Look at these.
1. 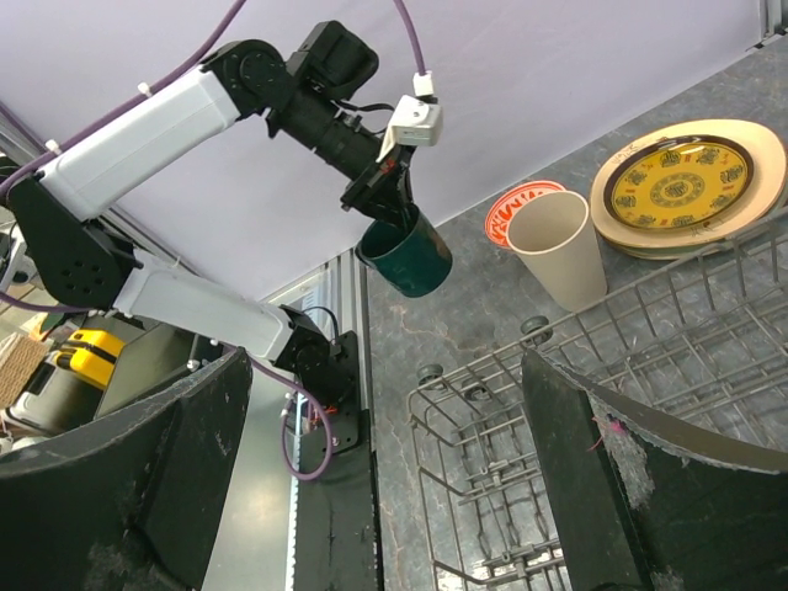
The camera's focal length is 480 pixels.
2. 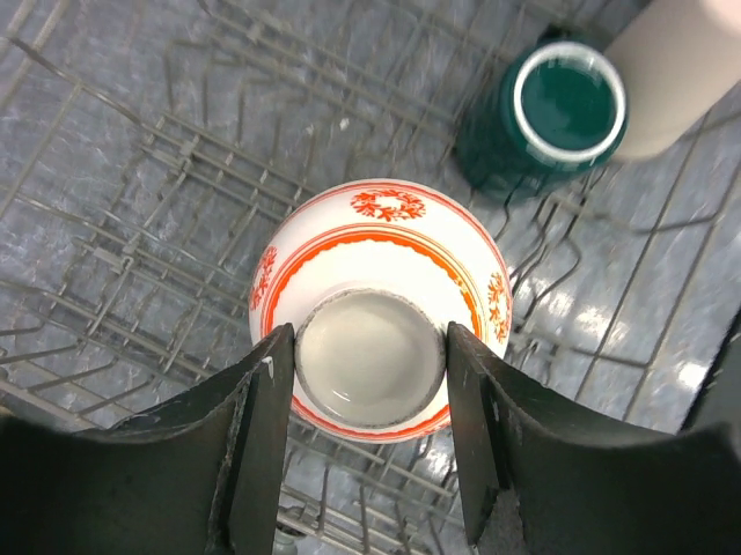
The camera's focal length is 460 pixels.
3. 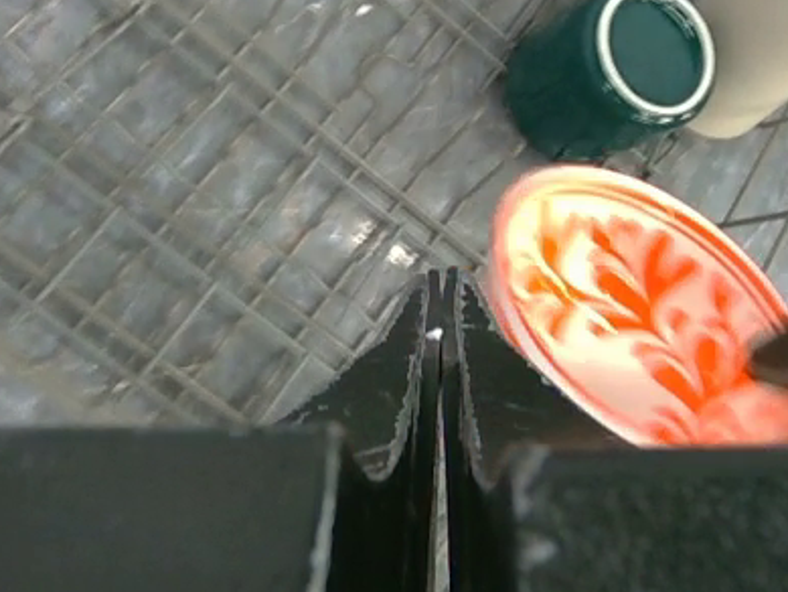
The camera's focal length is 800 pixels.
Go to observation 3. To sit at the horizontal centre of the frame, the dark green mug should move left.
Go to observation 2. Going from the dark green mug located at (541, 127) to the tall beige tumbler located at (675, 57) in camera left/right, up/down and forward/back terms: 3 inches right, 2 inches up and 0 inches back.
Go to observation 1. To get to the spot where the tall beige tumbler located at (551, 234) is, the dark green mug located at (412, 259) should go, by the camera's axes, 6 inches right, 1 inch up and 0 inches forward.
